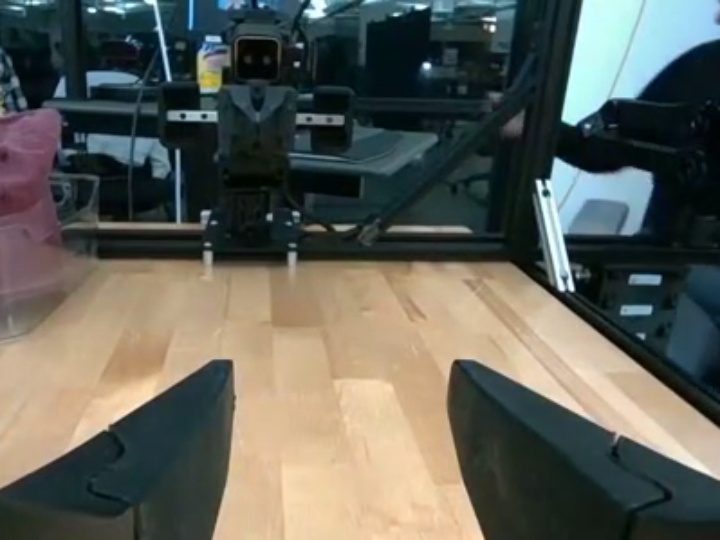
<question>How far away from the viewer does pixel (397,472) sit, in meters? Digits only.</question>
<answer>0.376</answer>
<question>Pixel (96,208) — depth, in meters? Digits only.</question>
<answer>0.670</answer>
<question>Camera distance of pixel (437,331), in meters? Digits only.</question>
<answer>0.589</answer>
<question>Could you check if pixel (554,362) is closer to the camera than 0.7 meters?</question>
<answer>yep</answer>
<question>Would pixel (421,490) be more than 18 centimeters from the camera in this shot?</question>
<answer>yep</answer>
